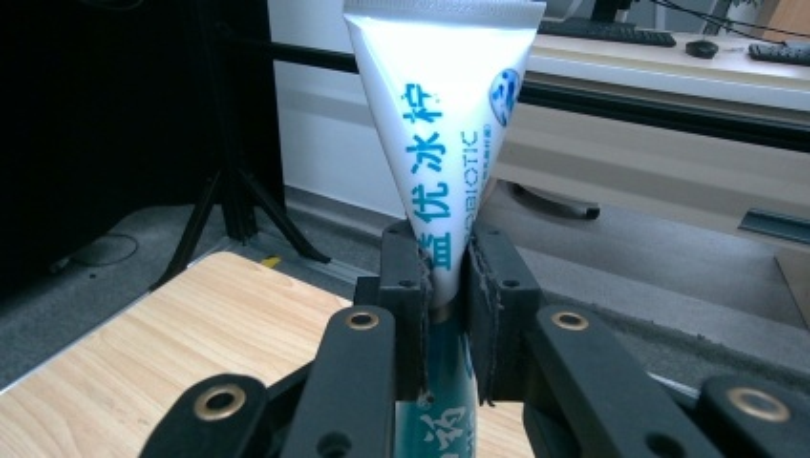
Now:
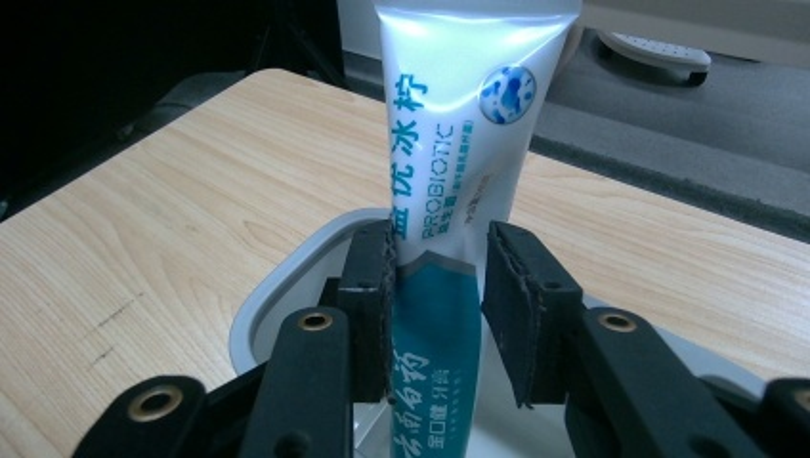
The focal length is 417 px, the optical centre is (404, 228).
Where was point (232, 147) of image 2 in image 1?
[183, 335]
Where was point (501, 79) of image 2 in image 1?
moved
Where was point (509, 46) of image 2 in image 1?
moved
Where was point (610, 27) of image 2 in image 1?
[515, 179]
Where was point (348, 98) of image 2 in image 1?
[288, 283]
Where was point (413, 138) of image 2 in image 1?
moved
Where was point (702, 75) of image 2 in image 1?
[596, 211]
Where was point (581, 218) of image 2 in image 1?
hidden
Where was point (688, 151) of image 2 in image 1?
[592, 277]
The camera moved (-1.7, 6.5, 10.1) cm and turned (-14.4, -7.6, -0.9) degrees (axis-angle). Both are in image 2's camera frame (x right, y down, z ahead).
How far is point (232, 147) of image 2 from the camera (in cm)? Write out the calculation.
Same point in image 1: (183, 335)
Lens distortion: small
Corrected for the turn = (183, 335) rotated by (14.4, 7.6, 0.9) degrees = (254, 222)
Shift in y = 222 - 147 = 75 px
Pixels from centre = 222 - 228 = -6 px
Depth = (focal length * move down - pixels from centre * move ahead) / shift = (417 * 6.5 - (-6) * 10.1) / 75 = (2710.5 - (-60.6)) / 75 = 2771.1 / 75 = 36.9 cm
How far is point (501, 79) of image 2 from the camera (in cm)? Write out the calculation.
Same point in image 1: it moved, so can't triangulate
Depth ~ 7.5 cm
